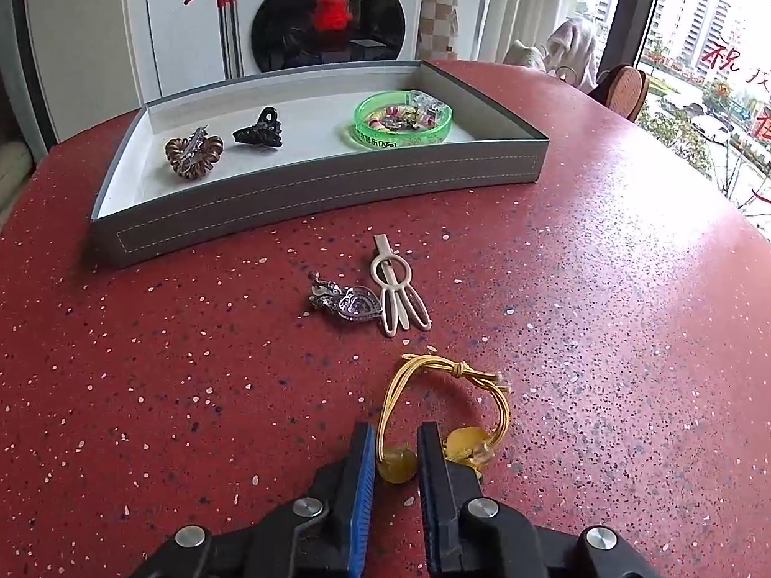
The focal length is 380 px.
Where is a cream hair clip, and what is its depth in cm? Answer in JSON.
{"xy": [396, 289], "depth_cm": 17.3}
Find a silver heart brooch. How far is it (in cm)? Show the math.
Position in the image: (346, 300)
Edge pixels: (311, 292), (381, 311)
Span in the image = √((381 - 311)² + (311 - 292)²) = 73 px
Actual span ≈ 3.2 cm
Depth = focal length · actual span / span in the image = 380 · 3.2 / 73 = 16.7 cm
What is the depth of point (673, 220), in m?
0.257
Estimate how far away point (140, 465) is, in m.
0.119
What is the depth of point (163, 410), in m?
0.134
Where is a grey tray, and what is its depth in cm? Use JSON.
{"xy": [323, 202], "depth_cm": 20.4}
